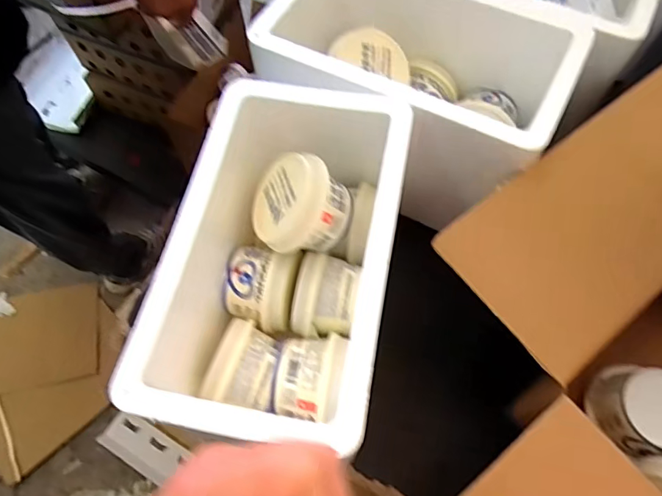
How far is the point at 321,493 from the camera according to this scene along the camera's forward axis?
16.7cm

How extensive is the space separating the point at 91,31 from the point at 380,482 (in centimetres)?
114.1

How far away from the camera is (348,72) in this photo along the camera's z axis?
0.444 metres

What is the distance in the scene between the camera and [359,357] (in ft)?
1.028

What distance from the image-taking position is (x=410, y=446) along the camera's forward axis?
1.544 ft

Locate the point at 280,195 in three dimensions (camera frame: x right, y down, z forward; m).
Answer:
(-0.044, -0.045, 0.418)

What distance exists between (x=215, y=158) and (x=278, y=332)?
169 mm

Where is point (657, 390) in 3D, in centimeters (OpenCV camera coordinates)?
(27.7, 12.1, 41.1)

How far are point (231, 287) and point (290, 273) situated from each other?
57 mm

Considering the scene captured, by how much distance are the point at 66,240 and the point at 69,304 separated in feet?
1.467

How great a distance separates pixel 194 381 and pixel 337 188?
0.659 feet

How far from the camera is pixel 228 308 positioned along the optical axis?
1.468 feet

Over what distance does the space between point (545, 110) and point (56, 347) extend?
142.0 cm

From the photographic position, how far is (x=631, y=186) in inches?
15.59

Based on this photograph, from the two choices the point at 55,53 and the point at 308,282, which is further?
the point at 55,53

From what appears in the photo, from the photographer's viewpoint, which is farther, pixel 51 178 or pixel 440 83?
pixel 51 178

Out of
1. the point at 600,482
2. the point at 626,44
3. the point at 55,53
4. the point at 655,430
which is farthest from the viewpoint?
the point at 55,53

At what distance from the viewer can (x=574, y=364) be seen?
35.6cm

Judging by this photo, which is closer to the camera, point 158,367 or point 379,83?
point 158,367

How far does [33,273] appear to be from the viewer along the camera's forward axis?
1.430 m

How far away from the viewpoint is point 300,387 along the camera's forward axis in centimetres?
39.5

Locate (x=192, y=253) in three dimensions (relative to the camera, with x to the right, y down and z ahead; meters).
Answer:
(-0.104, 0.004, 0.364)

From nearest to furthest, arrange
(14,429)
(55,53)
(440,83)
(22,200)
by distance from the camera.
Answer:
1. (440,83)
2. (22,200)
3. (14,429)
4. (55,53)
